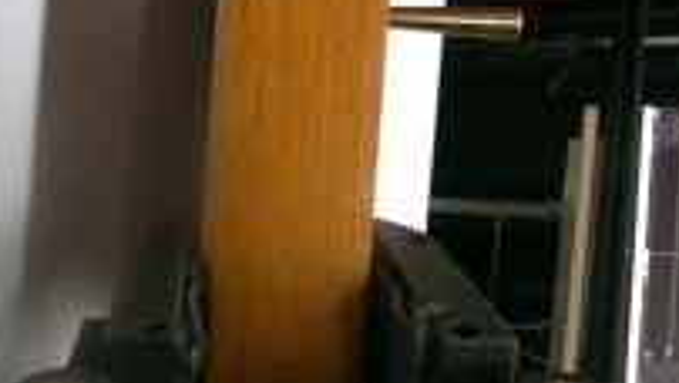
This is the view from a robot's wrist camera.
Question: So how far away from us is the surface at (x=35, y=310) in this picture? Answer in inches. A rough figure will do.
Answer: 4 in

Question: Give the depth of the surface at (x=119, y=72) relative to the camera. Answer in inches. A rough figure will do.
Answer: 5 in

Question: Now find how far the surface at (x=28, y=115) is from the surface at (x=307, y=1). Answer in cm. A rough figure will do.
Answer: 5 cm

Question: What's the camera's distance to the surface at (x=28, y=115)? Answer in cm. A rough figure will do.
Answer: 11 cm

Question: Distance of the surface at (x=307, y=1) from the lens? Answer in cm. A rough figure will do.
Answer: 10 cm

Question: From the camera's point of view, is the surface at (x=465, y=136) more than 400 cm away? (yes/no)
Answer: No

